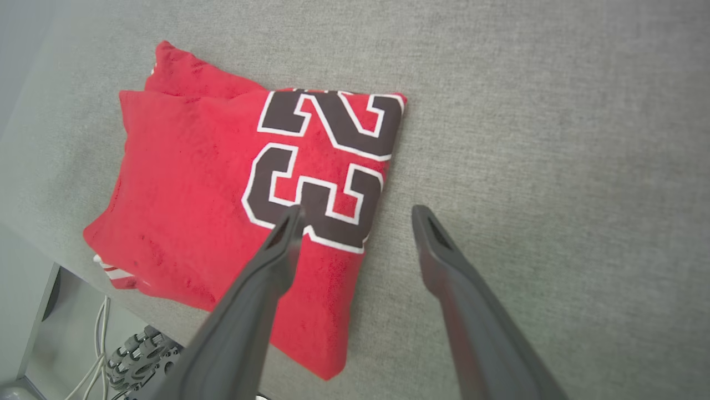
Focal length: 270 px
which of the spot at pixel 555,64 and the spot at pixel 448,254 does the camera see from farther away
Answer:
the spot at pixel 555,64
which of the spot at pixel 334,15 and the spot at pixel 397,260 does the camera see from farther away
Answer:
the spot at pixel 334,15
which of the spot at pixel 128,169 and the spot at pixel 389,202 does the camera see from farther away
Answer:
the spot at pixel 128,169
